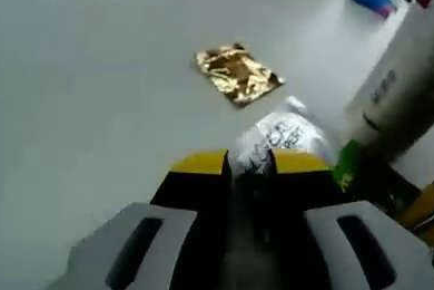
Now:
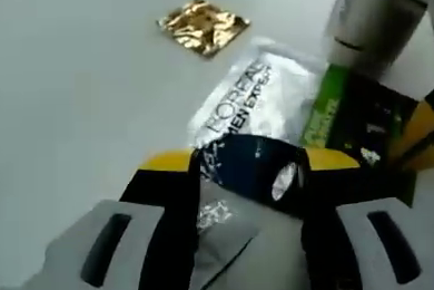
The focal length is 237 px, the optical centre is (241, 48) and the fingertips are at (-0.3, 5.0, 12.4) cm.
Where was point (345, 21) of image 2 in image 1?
[378, 102]
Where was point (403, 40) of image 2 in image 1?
[422, 130]
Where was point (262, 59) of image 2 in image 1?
[291, 119]
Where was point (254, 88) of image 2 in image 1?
[283, 144]
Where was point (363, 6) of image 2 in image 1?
[399, 90]
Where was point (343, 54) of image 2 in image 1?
[365, 132]
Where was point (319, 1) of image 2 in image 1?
[348, 76]
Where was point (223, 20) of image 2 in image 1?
[258, 73]
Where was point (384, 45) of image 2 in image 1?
[405, 131]
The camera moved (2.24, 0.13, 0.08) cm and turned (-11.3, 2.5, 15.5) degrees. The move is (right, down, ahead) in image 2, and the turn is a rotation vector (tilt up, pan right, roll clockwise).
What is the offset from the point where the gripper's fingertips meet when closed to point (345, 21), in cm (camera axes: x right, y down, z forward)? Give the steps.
Match in image 1: (378, 102)
Lens distortion: too large to triangulate
Depth ≈ 15.1 cm
Right of the camera ≈ 7.2 cm
Down from the camera ≈ -1.8 cm
Offset = (right, down, depth) − fingertips = (7.2, -1.8, 15.1) − (-0.3, 5.0, 12.4) = (7.5, -6.8, 2.7) cm
Between the fingers? no
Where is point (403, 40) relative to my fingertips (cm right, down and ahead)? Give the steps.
Match in image 1: (422, 130)
Lens distortion: too large to triangulate
Depth ≈ 14.3 cm
Right of the camera ≈ 11.8 cm
Down from the camera ≈ -0.6 cm
Offset = (right, down, depth) − fingertips = (11.8, -0.6, 14.3) − (-0.3, 5.0, 12.4) = (12.1, -5.6, 1.9) cm
Between the fingers? no
